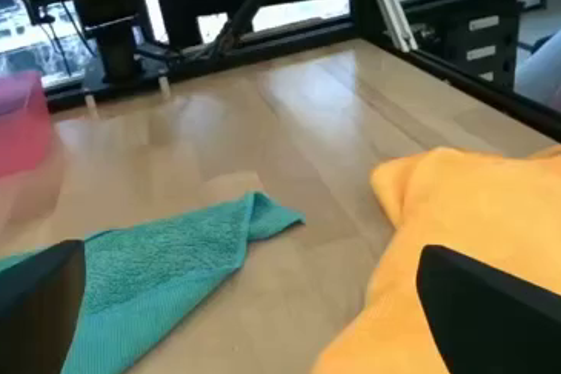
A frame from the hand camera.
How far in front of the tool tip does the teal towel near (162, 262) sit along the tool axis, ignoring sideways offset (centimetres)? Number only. 21.7
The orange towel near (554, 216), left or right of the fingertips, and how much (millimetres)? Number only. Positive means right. +189
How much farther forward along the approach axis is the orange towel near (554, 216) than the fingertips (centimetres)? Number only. 16.8
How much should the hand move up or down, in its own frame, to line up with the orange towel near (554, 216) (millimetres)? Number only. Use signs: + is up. -63
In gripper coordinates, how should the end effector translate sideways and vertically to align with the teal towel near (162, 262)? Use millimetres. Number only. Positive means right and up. (-46, -120)
